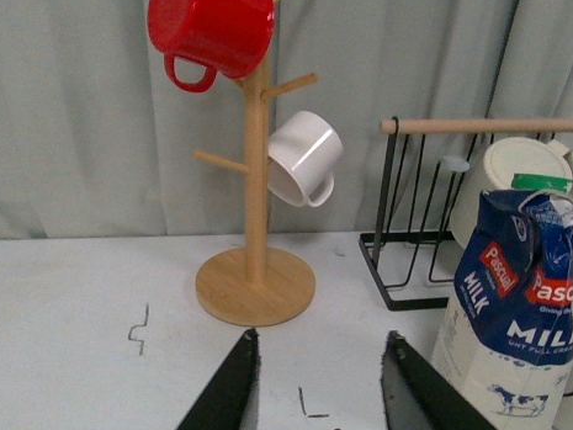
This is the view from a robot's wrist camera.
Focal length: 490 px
**Could you estimate how far the cup @ <304, 149> is from the fingertips of the gripper?**
14.5 inches

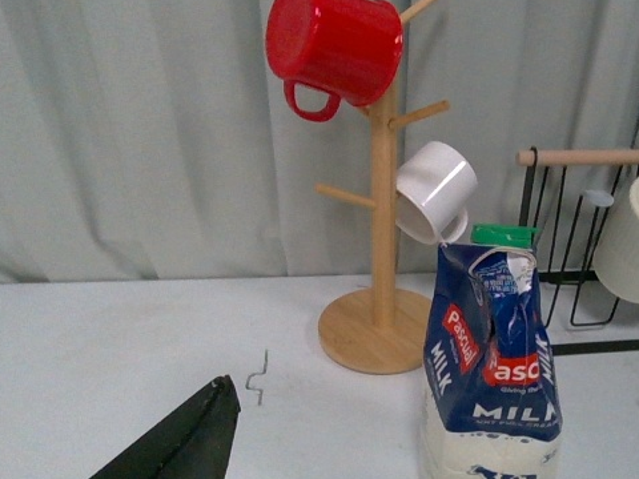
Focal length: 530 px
**Could you estimate how far the cup @ <334, 41> is from the fingertips of the gripper?**
11.4 inches

